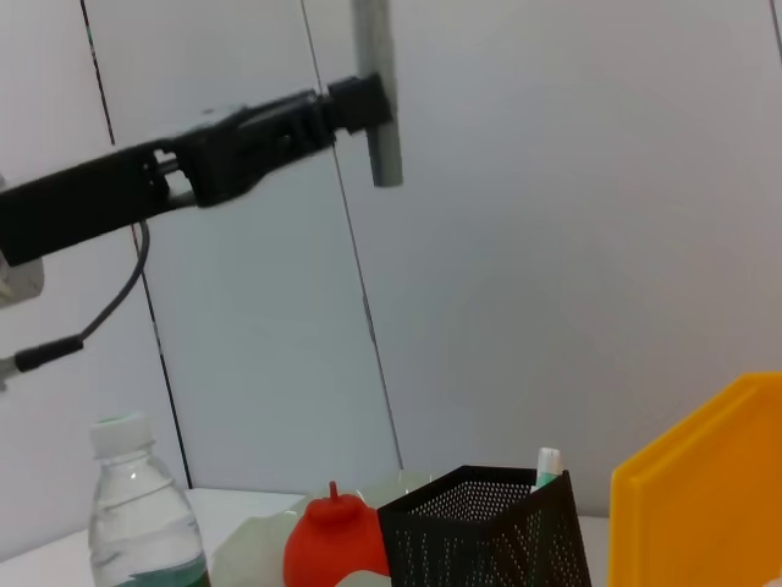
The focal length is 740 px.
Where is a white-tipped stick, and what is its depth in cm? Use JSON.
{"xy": [546, 465], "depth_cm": 36.7}
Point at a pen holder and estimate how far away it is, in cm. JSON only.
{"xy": [483, 532], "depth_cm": 32.7}
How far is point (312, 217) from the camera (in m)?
0.757
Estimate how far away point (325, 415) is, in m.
0.804
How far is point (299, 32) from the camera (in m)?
0.717
